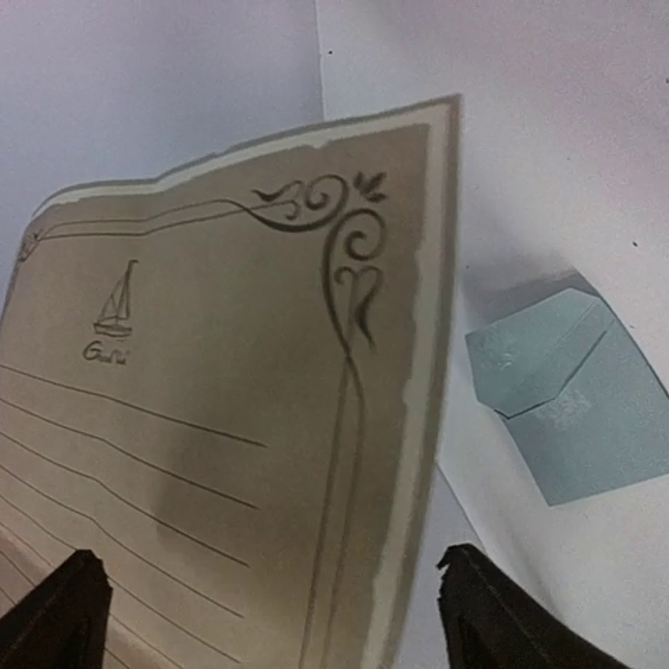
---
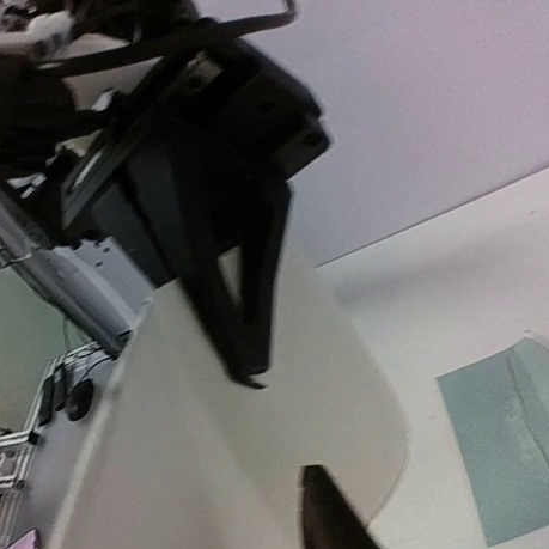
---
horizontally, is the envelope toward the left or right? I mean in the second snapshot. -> Right.
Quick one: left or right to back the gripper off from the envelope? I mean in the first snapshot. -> Left.
